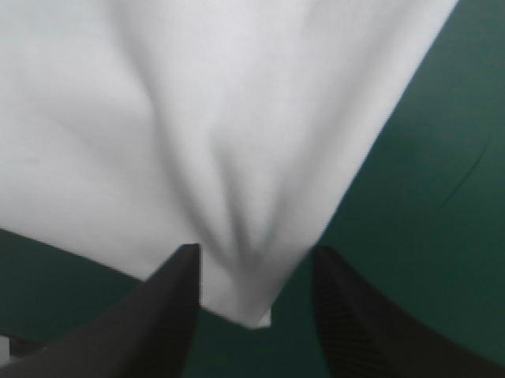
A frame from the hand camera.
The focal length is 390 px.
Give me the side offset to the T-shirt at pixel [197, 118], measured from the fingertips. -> It comes to 2.2 cm to the left.
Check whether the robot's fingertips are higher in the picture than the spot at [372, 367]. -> Yes.
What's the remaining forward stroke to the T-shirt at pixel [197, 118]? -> Roughly 4.2 cm.
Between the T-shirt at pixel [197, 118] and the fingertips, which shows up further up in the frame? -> In the frame, the T-shirt at pixel [197, 118] appears further up.
